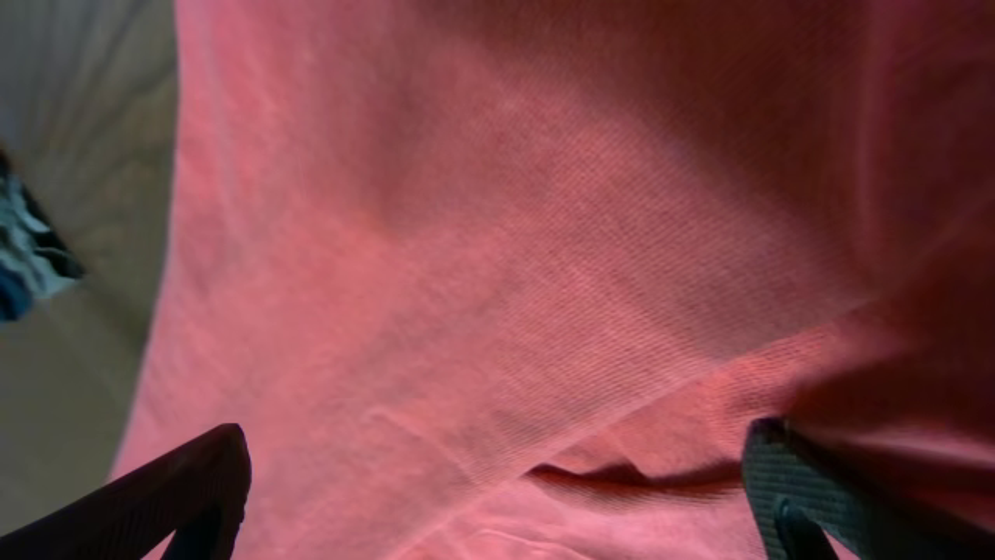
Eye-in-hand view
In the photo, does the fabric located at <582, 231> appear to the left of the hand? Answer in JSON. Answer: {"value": false}
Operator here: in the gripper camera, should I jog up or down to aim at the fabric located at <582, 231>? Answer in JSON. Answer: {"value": "up"}
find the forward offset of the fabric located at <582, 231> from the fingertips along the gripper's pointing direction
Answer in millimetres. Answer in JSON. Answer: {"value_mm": 18}
